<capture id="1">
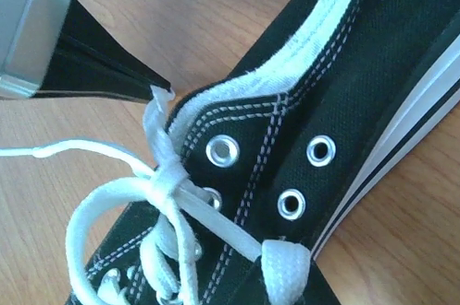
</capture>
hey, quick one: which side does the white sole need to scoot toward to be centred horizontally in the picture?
left

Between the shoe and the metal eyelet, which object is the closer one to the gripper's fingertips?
metal eyelet

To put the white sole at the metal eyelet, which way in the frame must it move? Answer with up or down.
down

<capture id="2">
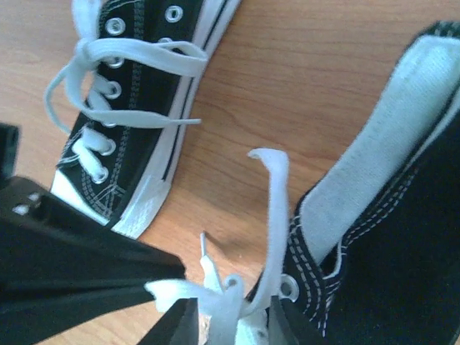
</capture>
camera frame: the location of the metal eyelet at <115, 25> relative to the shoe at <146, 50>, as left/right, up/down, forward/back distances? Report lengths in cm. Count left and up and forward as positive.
[+2.5, +2.7, +2.8]

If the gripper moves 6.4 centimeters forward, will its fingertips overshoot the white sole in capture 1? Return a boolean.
true

